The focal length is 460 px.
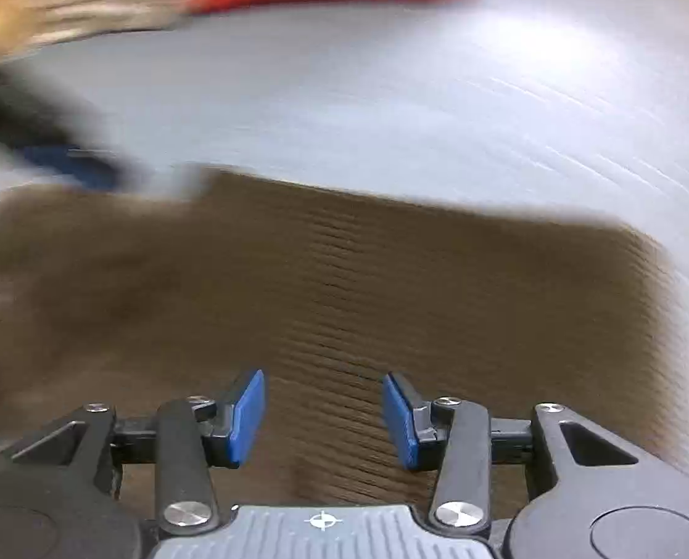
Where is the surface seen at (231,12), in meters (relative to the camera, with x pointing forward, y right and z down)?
(0.856, -0.240, -0.576)

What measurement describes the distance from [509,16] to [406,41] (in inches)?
9.42

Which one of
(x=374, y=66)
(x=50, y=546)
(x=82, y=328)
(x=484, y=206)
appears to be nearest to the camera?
(x=50, y=546)

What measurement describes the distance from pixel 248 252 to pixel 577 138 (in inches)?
13.38

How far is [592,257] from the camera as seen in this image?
0.24 m

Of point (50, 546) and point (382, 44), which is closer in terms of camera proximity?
point (50, 546)

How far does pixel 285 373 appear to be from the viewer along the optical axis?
23.5 cm

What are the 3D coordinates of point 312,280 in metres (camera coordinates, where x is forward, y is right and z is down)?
(0.263, -0.018, 0.000)

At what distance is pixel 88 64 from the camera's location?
0.79 meters

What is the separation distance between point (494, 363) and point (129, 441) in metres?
0.18

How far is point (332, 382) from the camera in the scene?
0.23m

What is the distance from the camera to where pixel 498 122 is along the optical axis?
1.418 ft

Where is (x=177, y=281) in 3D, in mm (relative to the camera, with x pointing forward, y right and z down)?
(283, -106, 2)

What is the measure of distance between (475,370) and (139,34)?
1037 millimetres

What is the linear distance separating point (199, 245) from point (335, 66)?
400mm

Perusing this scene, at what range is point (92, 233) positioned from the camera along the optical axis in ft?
1.05

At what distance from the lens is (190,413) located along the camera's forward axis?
0.09m

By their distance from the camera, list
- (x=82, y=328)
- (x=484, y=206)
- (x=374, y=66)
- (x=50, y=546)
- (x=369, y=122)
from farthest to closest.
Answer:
(x=374, y=66) → (x=369, y=122) → (x=484, y=206) → (x=82, y=328) → (x=50, y=546)

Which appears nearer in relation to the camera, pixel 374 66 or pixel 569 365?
pixel 569 365

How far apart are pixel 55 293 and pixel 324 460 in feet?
0.78

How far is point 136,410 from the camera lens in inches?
9.12

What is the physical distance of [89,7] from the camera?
2.813 feet
